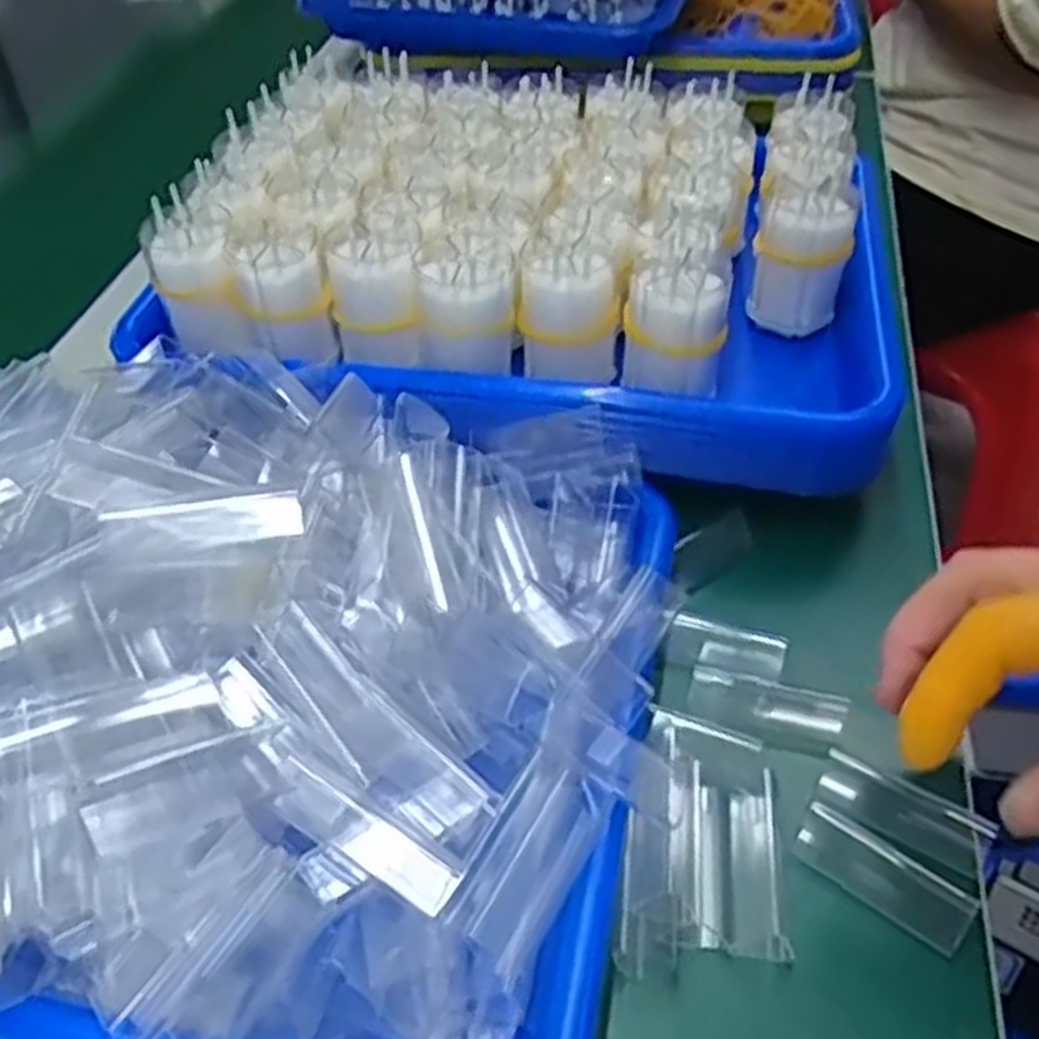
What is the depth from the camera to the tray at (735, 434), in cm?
47.3
